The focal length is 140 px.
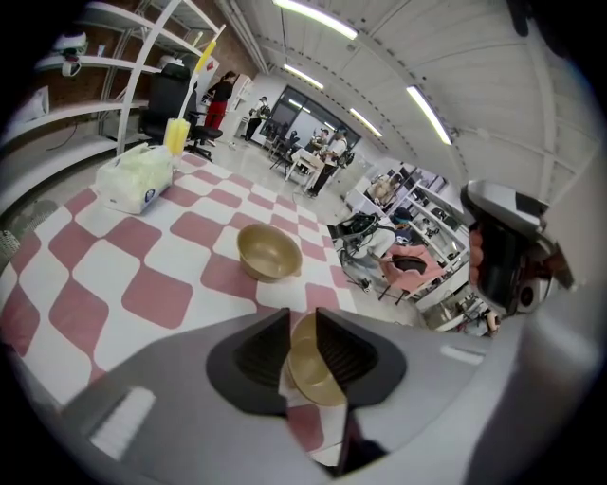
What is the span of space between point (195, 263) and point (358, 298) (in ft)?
5.665

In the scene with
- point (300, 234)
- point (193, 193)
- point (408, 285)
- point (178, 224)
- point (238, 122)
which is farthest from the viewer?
point (238, 122)

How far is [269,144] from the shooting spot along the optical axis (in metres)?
4.457

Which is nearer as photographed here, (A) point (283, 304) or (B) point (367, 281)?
(A) point (283, 304)

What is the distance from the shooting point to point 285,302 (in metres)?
0.224

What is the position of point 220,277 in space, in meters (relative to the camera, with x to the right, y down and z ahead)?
(-0.128, 0.056, 0.190)

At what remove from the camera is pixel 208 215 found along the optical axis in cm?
25.6

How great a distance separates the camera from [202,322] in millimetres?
134

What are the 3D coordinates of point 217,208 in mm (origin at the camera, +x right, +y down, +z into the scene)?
(-199, -70, 287)

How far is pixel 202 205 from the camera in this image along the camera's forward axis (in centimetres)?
26.5

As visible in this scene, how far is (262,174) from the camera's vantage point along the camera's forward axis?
251.1cm

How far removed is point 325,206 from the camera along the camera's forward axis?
3315 millimetres

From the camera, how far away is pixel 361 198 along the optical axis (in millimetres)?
2593

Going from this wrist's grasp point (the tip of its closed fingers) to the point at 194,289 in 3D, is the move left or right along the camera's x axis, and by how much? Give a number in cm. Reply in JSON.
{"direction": "left", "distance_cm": 15.5}

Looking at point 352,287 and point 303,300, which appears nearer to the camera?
point 303,300

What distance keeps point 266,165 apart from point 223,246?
11.598 feet

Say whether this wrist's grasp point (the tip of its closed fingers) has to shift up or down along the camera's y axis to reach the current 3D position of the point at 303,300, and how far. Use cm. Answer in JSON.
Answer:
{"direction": "down", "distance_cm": 5.8}

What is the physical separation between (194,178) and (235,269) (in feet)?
0.973

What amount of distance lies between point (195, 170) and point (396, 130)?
477.3cm

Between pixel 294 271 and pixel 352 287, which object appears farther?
pixel 352 287

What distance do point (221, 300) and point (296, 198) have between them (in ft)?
8.385

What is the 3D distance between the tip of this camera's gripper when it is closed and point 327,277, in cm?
23.4

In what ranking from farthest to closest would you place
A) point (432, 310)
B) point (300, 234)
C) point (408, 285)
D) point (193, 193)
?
point (432, 310), point (408, 285), point (300, 234), point (193, 193)

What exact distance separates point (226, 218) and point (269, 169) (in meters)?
3.235

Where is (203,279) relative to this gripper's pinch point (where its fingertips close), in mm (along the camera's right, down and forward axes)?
(-153, 3, 61)

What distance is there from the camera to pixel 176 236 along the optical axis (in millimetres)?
185

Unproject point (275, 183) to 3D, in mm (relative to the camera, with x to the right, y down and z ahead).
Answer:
(-580, -1069, 2551)
